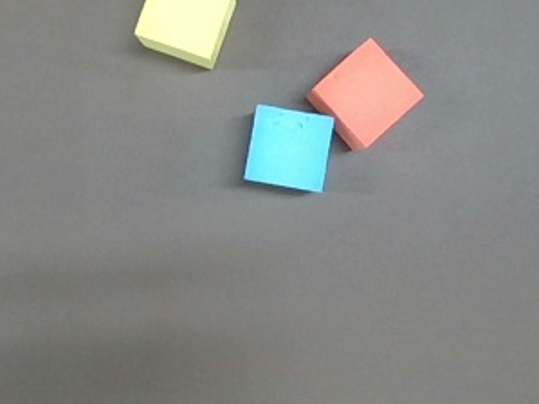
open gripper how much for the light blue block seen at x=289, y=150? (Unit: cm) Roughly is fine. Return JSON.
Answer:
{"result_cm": 6}
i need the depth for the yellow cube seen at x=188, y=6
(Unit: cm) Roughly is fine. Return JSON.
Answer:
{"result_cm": 54}
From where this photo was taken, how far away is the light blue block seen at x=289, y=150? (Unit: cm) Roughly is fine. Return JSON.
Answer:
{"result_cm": 54}
